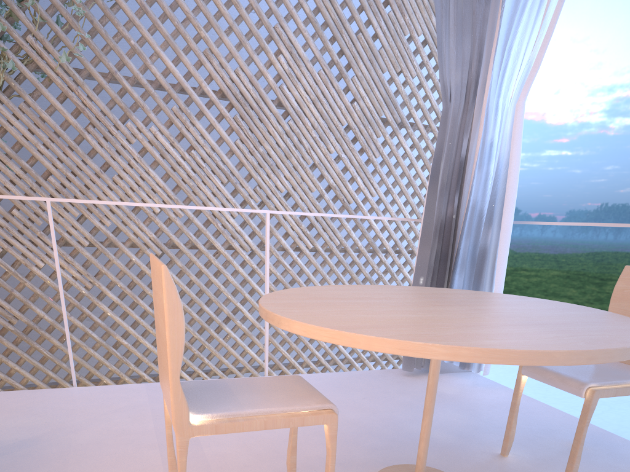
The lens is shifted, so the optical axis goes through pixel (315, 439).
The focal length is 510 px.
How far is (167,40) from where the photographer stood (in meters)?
2.50

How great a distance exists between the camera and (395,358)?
13.1 ft

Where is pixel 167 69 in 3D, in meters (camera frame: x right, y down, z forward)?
(-0.76, -1.89, 2.59)

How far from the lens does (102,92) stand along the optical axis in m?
3.50

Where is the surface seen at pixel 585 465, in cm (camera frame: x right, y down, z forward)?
(59, 6, 110)

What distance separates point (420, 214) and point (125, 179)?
193 centimetres

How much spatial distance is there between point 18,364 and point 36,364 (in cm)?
11

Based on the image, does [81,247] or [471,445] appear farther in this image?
[81,247]

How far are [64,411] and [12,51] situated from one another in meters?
2.13

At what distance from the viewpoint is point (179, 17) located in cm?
349

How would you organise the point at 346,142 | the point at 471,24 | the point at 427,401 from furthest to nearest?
the point at 346,142
the point at 471,24
the point at 427,401

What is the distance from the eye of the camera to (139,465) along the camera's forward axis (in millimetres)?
1005

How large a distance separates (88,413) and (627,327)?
1140 mm

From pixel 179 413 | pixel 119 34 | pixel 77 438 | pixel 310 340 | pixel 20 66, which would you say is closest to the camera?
pixel 179 413

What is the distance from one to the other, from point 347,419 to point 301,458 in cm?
27

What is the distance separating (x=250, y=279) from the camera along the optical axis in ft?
10.3

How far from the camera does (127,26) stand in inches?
96.5

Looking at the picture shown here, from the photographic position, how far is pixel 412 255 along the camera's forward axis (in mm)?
3662

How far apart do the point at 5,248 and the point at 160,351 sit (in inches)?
93.2

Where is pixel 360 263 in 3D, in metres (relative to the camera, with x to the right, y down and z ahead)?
(0.31, -1.19, 3.43)

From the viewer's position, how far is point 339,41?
2.85 metres

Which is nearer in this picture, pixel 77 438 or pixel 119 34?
pixel 77 438
